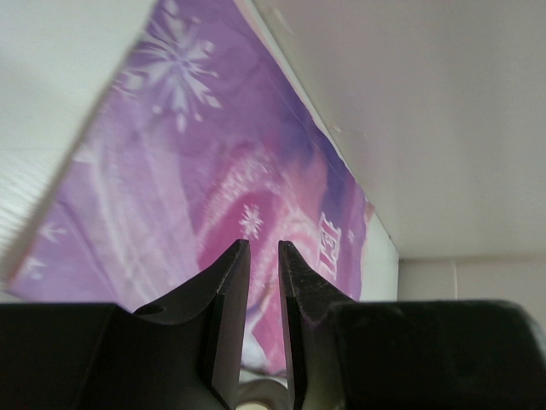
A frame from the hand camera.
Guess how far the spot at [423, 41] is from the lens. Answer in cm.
45.2 centimeters
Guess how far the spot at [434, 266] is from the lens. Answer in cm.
97.2 centimeters
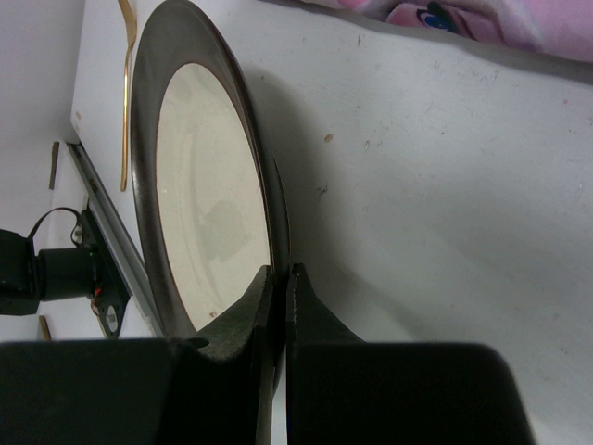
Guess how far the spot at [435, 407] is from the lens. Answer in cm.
3.0 centimeters
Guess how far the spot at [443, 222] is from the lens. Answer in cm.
13.5 centimeters
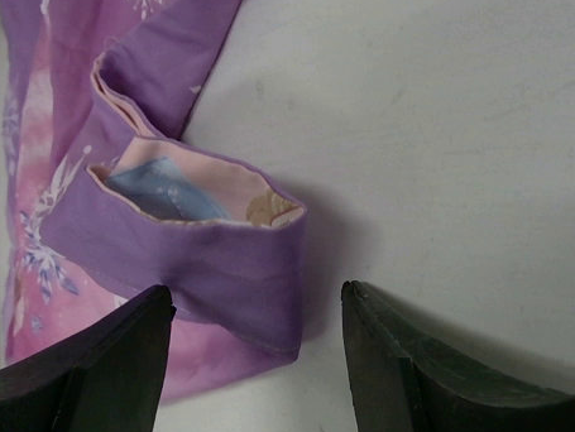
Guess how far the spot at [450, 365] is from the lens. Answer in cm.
8.4 centimeters
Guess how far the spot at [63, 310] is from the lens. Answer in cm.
30.0 centimeters
